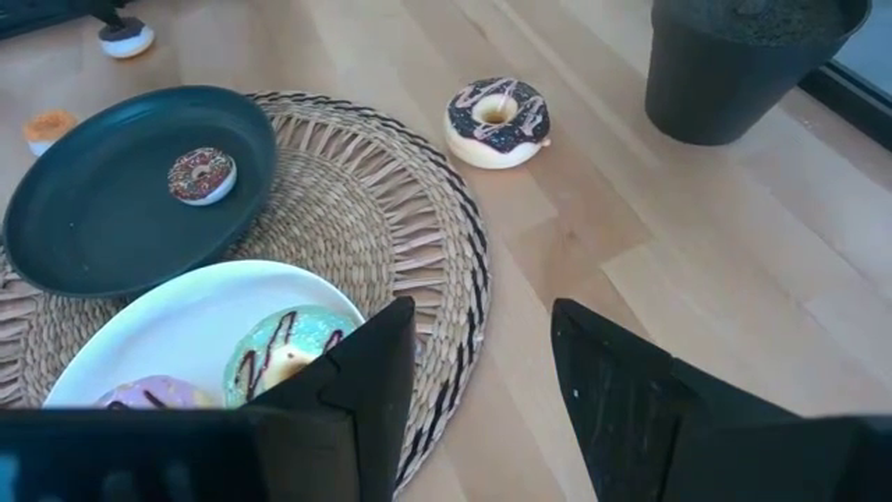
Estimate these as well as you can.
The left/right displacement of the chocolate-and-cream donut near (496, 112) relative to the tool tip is twenty-nine millimetres right.
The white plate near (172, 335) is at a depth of two hundred eighty-four millimetres.
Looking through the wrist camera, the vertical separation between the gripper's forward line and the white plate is ninety-five millimetres down.
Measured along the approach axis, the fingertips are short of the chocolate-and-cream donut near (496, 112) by two hundred sixty-seven millimetres.
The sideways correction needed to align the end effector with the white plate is one hundred eighty-four millimetres left.
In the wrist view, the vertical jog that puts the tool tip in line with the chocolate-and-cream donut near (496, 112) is thirty-two millimetres up.
